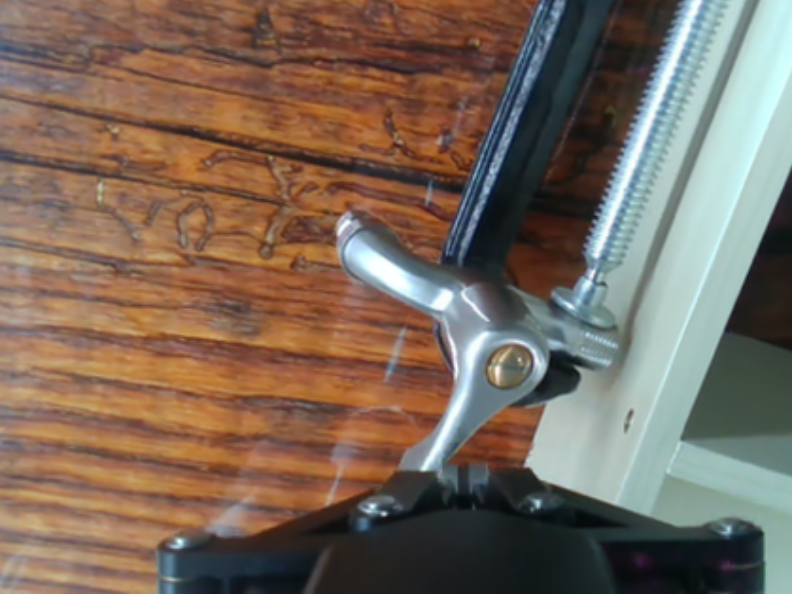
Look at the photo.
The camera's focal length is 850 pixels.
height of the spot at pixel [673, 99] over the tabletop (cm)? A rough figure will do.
12 centimeters
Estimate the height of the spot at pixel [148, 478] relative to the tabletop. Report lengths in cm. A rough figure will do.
0 centimeters
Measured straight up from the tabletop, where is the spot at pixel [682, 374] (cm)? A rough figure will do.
17 centimeters
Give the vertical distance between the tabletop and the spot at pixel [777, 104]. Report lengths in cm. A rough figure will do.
17 centimeters
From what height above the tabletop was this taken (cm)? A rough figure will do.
42 centimeters
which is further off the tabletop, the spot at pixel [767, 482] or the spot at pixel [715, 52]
The spot at pixel [767, 482]
